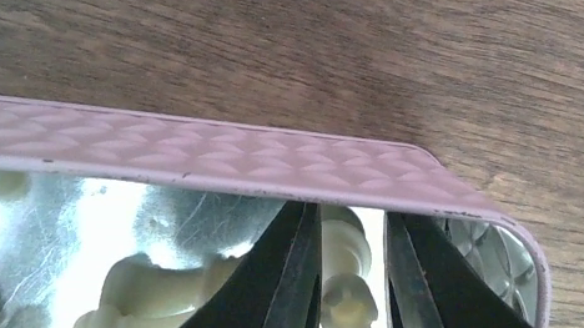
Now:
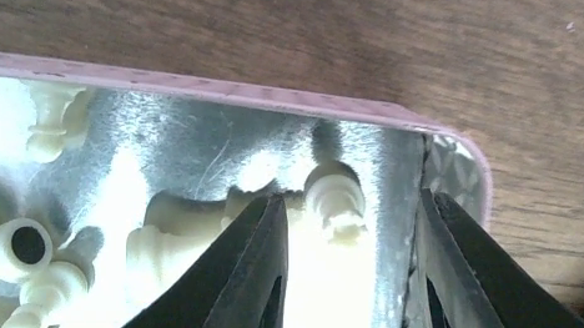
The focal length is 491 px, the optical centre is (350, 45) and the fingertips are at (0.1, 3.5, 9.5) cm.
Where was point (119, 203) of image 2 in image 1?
[67, 277]
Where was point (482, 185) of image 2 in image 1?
[538, 285]
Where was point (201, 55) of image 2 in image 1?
[171, 87]
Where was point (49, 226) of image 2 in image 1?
out of view
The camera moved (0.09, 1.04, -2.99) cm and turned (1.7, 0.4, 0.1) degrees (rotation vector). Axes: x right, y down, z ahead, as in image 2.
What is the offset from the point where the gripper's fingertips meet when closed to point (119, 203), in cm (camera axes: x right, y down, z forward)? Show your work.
Match in image 1: (67, 277)
Lens distortion: small
With the camera's turn undone = (67, 277) rotated by (-1.7, -0.4, -0.1) degrees = (59, 297)
Shift in y = 297 - 203 = 94 px
Pixels from centre = 297 - 45 = 252 px
Depth = (focal length * move down - pixels from centre * move ahead) / shift = (491 * 1.04 - 252 * (-2.99)) / 94 = (510.64 - (-753.48)) / 94 = 1264.12 / 94 = 13.4 cm
Right of the camera = (x - centre x) * depth / focal length = (119 - 350) * 13.4 / 491 = -6.3 cm
Down from the camera = (y - centre y) * depth / focal length = (203 - 45) * 13.4 / 491 = 4.3 cm
From the fingertips = (right, down, depth) - fingertips = (-6.3, 4.3, 13.4) - (0.1, 3.5, 9.5) = (-6.4, 0.8, 3.9) cm
Between the fingers? no
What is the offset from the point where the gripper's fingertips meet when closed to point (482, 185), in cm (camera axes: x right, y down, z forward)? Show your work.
Match in image 1: (538, 285)
Lens distortion: small
With the camera's turn undone = (538, 285) rotated by (-1.7, -0.4, -0.1) degrees = (537, 302)
Shift in y = 302 - 185 = 117 px
Pixels from centre = 302 - 45 = 257 px
Depth = (focal length * move down - pixels from centre * move ahead) / shift = (491 * 1.04 - 257 * (-2.99)) / 117 = (510.64 - (-768.43)) / 117 = 1279.07 / 117 = 10.9 cm
Right of the camera = (x - centre x) * depth / focal length = (482 - 350) * 10.9 / 491 = 2.9 cm
Down from the camera = (y - centre y) * depth / focal length = (185 - 45) * 10.9 / 491 = 3.1 cm
From the fingertips = (right, down, depth) - fingertips = (2.9, 3.1, 10.9) - (0.1, 3.5, 9.5) = (2.8, -0.4, 1.4) cm
Between the fingers? maybe
